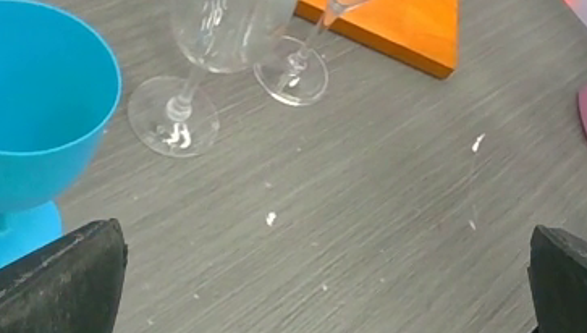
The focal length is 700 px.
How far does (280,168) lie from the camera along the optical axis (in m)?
0.539

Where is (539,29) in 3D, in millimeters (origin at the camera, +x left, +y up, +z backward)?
(-278, 154, -768)

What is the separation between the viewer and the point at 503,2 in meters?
0.763

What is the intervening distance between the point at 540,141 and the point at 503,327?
0.212 m

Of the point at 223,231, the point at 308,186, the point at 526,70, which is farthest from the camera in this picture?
the point at 526,70

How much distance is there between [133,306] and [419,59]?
1.140ft

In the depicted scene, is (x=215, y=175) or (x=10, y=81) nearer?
(x=10, y=81)

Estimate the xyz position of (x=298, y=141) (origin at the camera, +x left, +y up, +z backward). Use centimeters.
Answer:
(-0.5, 2.0, -55.8)

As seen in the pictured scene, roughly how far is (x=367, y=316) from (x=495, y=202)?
18.1 cm

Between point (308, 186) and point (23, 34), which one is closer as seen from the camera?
point (23, 34)

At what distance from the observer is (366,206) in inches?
21.87

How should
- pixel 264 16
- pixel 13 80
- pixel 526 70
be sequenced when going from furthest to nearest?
pixel 526 70 > pixel 264 16 > pixel 13 80

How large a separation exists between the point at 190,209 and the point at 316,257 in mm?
98

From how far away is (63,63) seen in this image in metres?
0.345

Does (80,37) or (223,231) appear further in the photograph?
(223,231)

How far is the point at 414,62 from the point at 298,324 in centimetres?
28.3

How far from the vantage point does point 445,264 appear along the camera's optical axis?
0.560m

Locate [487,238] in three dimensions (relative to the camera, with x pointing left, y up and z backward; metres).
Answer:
(-0.167, -0.062, -0.592)

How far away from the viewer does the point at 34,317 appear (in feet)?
0.352

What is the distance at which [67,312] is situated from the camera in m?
0.120

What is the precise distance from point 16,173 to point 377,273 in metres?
0.302

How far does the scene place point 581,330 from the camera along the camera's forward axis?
0.375ft

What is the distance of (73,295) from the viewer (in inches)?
4.83
